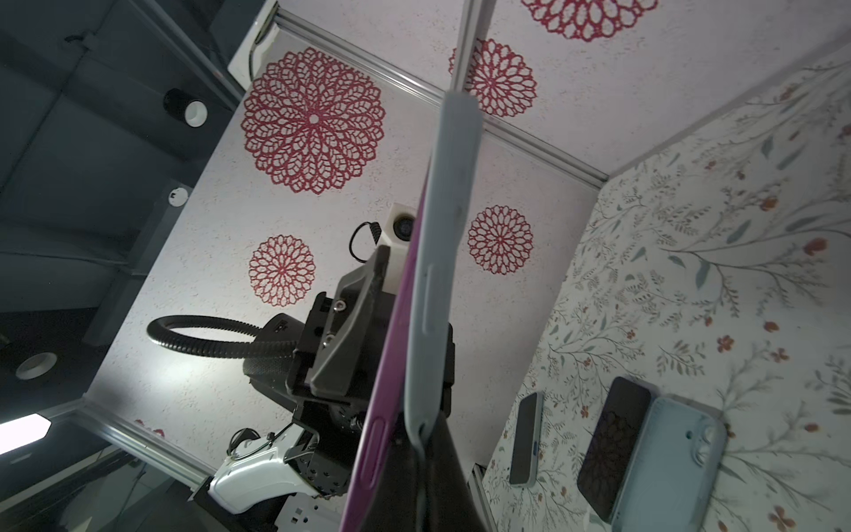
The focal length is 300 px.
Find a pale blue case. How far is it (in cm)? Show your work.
Location: (663, 497)
Endpoints: (630, 461), (712, 486)
Apparent size = sqrt((712 - 630)**2 + (486 - 461)**2) = 86 px
True size ~ 8.0 cm
Depth = focal length * true size / apparent size = 300 * 8.0 / 86 = 27.9 cm
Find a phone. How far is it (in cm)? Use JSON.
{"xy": [527, 431], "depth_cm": 54.3}
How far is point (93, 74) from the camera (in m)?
2.050
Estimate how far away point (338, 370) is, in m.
0.155
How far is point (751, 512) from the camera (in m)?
0.224
